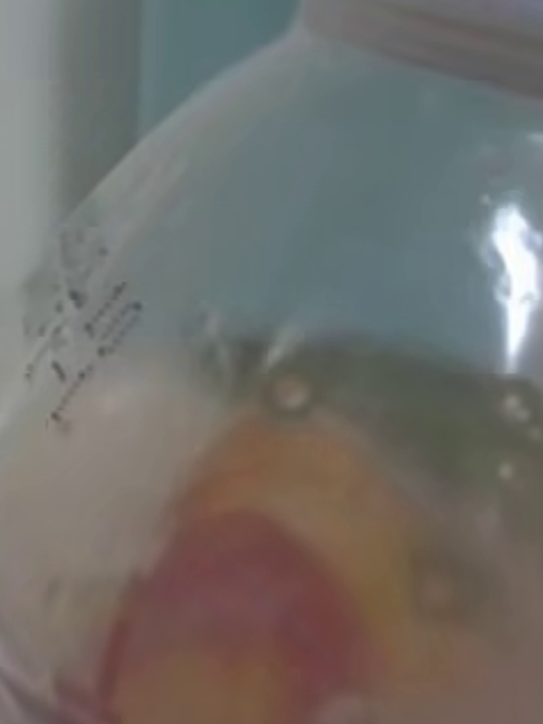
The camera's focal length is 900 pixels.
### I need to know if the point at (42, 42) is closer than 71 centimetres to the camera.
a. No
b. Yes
b

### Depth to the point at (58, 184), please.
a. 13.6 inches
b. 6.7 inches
a

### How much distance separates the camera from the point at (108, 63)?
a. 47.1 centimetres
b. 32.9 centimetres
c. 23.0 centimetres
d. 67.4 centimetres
b

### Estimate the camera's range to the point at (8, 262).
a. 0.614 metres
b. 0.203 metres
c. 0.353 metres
c

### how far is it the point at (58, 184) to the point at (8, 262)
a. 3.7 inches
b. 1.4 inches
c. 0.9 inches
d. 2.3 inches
b

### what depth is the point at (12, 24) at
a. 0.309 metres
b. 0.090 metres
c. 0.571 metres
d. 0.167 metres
a

